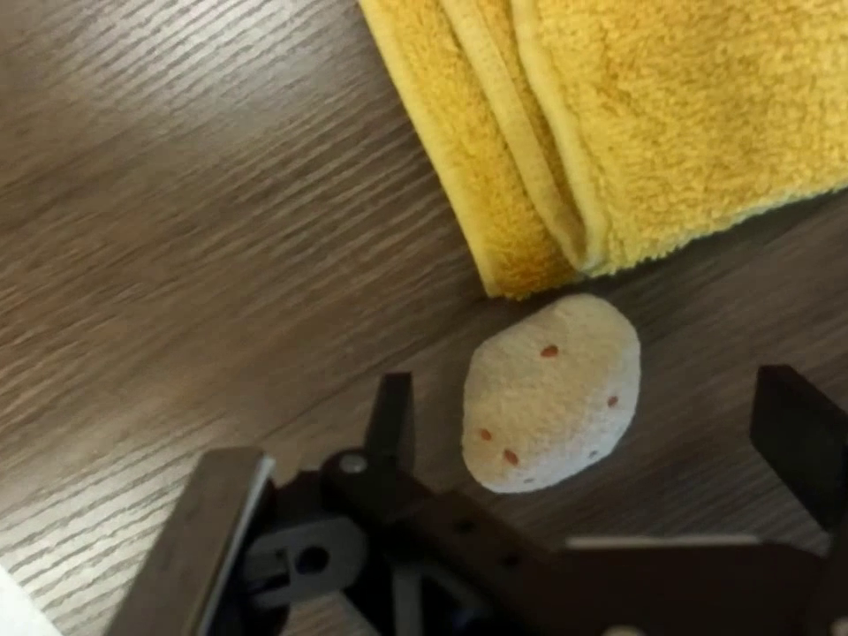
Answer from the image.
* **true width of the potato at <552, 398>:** 5.2 cm
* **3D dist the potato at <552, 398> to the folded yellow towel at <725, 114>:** 8.0 cm
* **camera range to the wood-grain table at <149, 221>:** 17.3 cm
